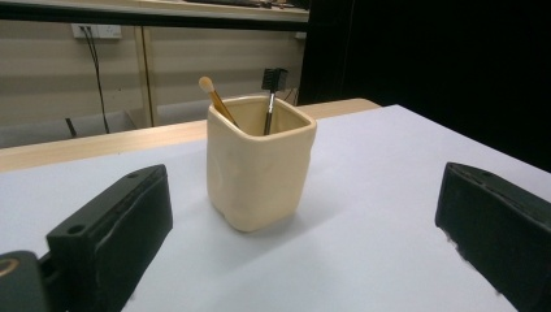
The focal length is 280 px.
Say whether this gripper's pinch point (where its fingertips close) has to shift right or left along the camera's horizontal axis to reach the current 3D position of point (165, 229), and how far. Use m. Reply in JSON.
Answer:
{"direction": "left", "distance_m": 0.043}

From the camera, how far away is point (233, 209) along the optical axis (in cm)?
26.5

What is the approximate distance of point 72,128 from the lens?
1558mm

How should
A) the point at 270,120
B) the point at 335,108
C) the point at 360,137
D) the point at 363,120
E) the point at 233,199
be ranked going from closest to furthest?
the point at 233,199 < the point at 270,120 < the point at 360,137 < the point at 363,120 < the point at 335,108

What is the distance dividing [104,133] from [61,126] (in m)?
0.270

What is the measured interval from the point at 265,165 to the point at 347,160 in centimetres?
22.6

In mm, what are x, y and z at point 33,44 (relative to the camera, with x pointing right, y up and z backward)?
(-894, 409, -1030)

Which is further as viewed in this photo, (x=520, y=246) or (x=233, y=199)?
(x=233, y=199)

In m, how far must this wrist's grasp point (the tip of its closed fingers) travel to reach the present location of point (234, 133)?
0.122

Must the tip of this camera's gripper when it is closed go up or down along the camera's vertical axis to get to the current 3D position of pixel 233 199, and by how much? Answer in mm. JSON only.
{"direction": "down", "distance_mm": 32}

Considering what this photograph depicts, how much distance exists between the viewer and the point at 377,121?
0.570 meters

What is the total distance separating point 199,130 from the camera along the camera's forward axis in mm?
487

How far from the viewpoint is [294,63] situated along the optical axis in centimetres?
187.0

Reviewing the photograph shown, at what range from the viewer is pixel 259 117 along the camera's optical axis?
307mm

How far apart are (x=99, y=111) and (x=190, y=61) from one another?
491 millimetres

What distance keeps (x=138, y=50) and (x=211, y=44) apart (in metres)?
0.364

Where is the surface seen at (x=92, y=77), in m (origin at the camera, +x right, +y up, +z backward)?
(-0.785, 0.337, -1.199)

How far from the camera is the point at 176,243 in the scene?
25.9 cm

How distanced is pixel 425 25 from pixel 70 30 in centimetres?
139.7

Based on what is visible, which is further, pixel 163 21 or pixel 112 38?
pixel 112 38

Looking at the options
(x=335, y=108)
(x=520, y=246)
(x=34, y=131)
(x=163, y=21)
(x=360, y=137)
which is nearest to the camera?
(x=520, y=246)

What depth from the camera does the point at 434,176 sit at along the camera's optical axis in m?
0.421

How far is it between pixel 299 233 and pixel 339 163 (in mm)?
160

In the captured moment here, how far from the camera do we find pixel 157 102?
4.760ft

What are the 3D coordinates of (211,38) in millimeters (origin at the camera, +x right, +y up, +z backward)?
(-335, 608, -1451)

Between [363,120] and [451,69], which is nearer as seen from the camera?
[363,120]

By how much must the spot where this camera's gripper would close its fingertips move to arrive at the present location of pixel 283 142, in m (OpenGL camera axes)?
(-0.003, 0.019, -0.119)
